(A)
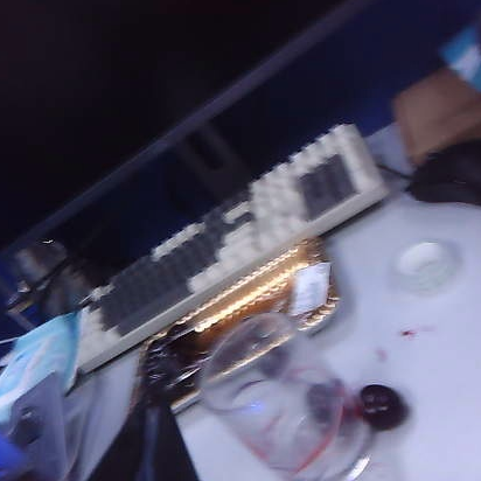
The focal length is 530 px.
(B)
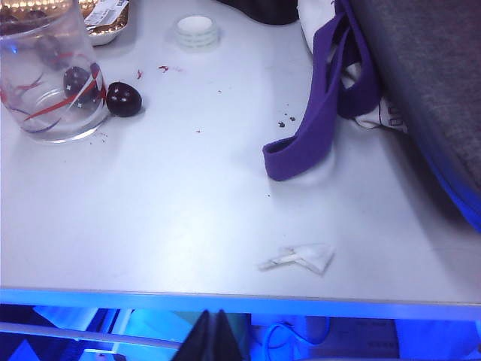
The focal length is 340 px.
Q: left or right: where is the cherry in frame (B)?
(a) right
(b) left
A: (b) left
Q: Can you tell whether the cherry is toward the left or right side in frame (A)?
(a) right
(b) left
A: (a) right
